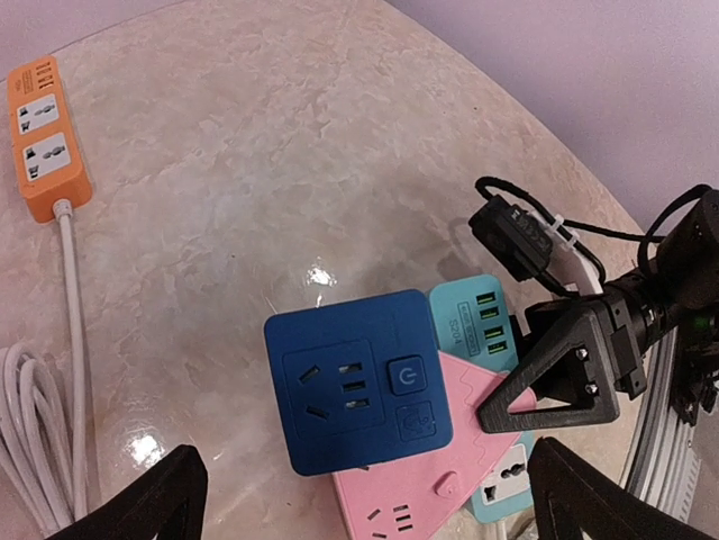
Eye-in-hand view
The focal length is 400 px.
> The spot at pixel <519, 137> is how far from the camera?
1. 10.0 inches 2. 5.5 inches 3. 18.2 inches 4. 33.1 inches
3
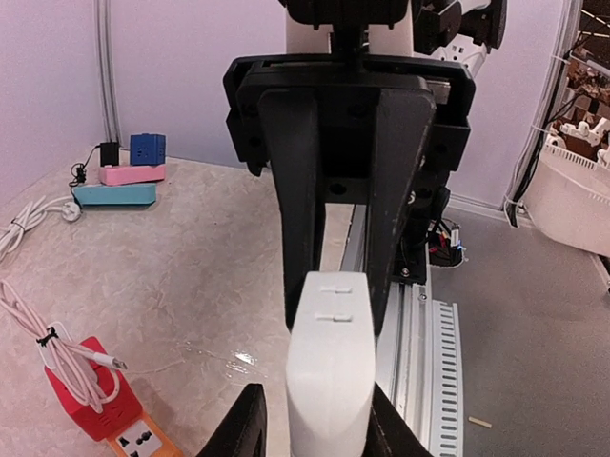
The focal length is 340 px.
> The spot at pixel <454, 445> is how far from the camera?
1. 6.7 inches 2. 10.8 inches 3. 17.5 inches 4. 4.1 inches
2
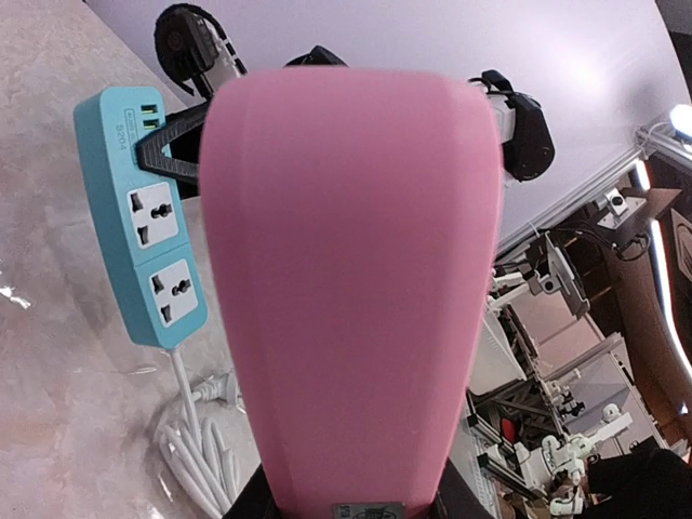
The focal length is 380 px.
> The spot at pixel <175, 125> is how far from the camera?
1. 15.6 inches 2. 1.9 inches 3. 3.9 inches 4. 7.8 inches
4
